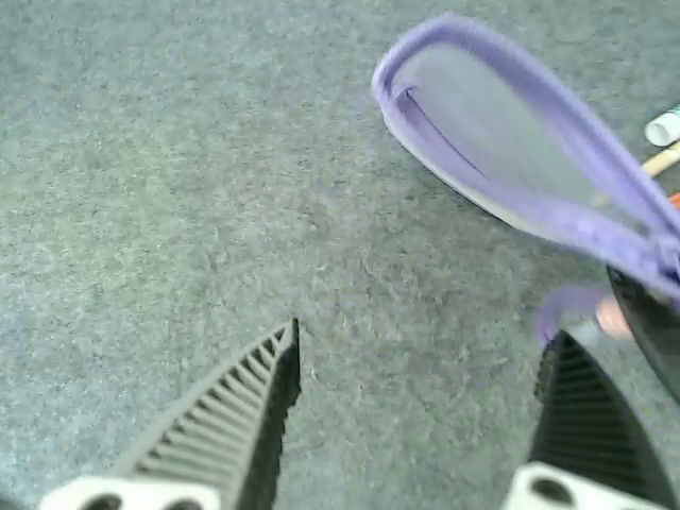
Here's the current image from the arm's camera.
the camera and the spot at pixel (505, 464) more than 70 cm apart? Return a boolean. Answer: false
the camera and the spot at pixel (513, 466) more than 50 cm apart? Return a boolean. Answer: false
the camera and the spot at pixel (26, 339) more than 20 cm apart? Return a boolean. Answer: true
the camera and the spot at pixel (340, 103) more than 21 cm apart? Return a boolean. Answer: true
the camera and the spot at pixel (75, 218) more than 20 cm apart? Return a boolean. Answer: true
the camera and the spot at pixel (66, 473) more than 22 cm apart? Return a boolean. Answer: true
